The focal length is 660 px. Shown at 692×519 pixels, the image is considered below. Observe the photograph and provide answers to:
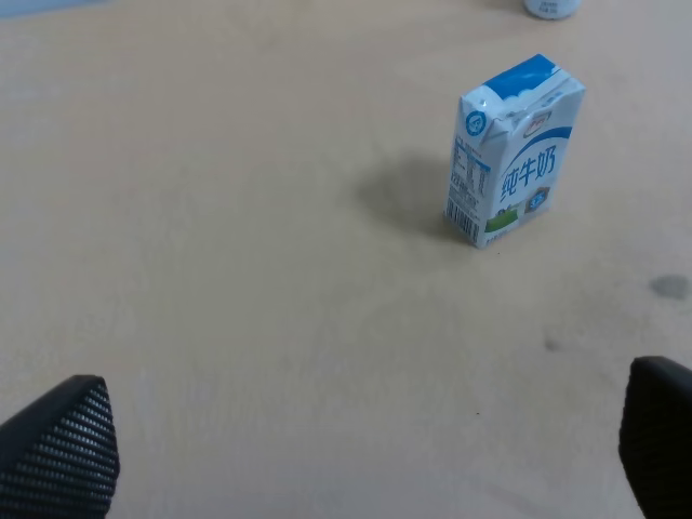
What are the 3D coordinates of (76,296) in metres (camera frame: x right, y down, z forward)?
(-0.178, 0.023, 0.434)

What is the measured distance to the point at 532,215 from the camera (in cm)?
45.6

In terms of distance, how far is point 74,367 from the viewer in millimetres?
406

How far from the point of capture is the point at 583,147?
49.6 cm

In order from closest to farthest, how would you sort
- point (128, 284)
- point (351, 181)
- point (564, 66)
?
point (128, 284) → point (351, 181) → point (564, 66)

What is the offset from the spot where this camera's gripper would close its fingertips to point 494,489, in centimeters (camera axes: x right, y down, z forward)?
(7.5, 9.5, 23.7)

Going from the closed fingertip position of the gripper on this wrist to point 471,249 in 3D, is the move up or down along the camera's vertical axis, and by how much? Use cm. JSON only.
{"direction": "up", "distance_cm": 3.6}

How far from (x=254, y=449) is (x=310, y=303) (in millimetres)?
99

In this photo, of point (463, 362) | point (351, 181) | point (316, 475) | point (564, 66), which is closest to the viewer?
point (316, 475)

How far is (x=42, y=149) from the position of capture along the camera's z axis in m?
0.51

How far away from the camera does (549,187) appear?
44.3cm

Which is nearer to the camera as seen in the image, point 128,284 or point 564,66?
point 128,284

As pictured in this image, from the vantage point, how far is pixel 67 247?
1.498ft

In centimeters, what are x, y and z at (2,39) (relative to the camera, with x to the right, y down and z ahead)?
(-30.6, -19.6, 58.7)

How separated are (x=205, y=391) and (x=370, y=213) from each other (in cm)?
16.7

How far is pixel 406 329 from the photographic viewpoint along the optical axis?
0.41m

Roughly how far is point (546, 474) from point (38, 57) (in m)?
0.52

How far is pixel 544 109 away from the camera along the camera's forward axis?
37.2 cm

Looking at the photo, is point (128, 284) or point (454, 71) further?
point (454, 71)

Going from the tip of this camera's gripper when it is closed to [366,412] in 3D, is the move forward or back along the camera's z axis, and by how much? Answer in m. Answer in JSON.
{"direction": "forward", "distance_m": 0.263}

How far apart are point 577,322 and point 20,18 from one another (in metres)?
0.55

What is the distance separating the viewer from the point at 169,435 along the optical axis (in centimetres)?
38.0

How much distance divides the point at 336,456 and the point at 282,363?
6.6 cm

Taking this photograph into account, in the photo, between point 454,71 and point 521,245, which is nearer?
point 521,245

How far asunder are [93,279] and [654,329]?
1.181 feet

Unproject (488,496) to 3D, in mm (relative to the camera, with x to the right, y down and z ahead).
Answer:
(74, 126, 355)

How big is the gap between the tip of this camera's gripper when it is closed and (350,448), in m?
0.26
